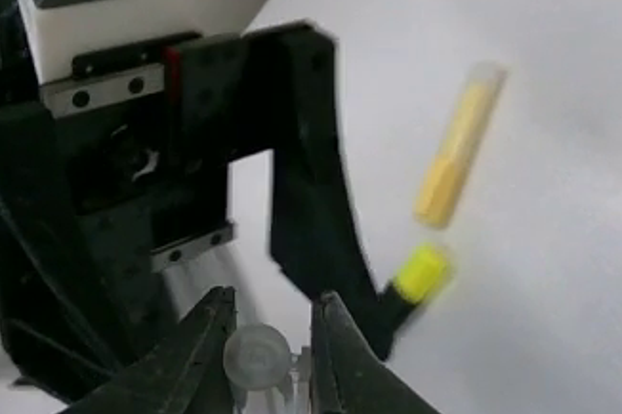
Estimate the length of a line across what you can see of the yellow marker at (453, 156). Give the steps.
Real span ~ 12.0 cm
Endpoints: (427, 225), (489, 65)
Apparent span = sqrt((489 - 427)**2 + (225 - 65)**2) = 172 px
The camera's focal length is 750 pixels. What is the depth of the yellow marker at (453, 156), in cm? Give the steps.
Depth = focal length * real span / apparent span = 750 * 12.0 / 172 = 52.3 cm
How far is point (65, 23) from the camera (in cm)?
23.2
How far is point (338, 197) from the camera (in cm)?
28.0
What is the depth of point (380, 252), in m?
0.55
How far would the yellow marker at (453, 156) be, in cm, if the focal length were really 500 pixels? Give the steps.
Depth = focal length * real span / apparent span = 500 * 12.0 / 172 = 34.9 cm
